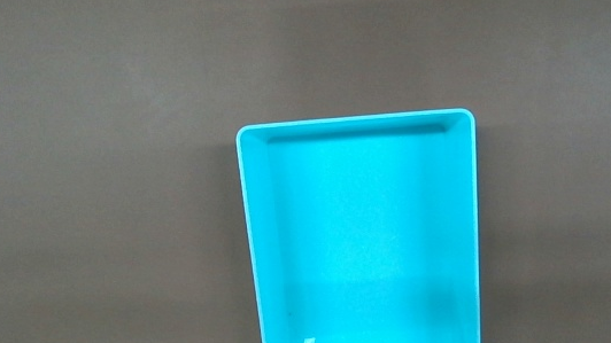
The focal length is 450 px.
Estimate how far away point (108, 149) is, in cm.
55.0
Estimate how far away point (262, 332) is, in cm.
47.6
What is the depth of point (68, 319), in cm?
59.3
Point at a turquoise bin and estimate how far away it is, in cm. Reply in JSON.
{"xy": [361, 204], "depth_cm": 55.2}
